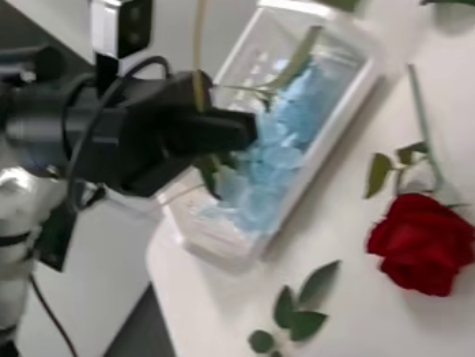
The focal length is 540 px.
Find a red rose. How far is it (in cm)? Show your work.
Position in the image: (419, 243)
Endpoints: (395, 283), (450, 210)
Size in the image = sqrt((450 - 395)^2 + (283 - 210)^2) = 91 px
True size ≈ 8.3 cm
Distance = focal length * true size / size in the image = 540 * 8.3 / 91 = 49.3 cm
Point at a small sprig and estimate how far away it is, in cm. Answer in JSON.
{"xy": [293, 316], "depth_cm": 62.9}
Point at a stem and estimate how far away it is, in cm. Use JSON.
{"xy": [419, 106], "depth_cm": 62.4}
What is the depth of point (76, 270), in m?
2.76
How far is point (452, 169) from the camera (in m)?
0.54
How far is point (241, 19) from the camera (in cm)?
248.6
